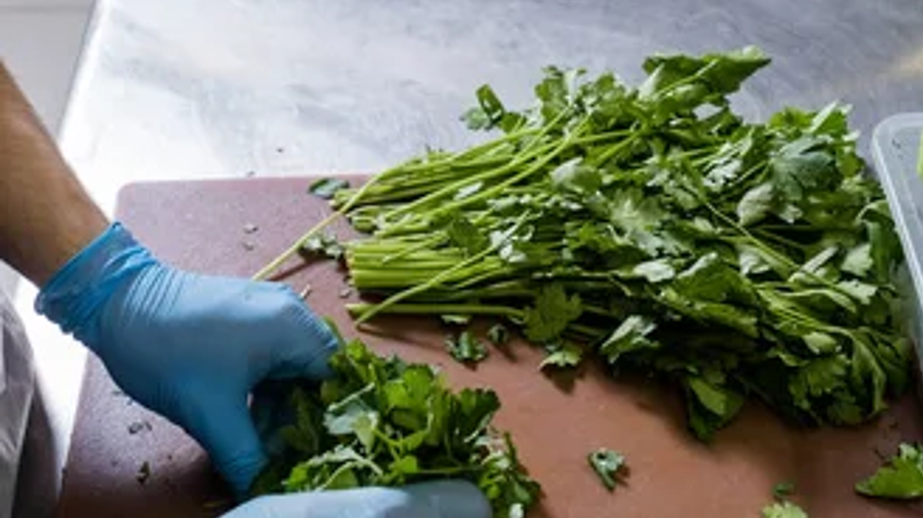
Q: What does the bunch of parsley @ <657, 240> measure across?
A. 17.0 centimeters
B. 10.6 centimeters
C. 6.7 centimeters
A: A
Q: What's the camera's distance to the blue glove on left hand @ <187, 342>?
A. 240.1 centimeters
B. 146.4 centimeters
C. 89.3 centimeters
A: B
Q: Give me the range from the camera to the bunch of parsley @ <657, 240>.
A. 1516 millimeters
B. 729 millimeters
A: A
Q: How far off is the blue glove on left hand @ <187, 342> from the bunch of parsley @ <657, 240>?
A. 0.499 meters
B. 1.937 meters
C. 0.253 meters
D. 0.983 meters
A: C
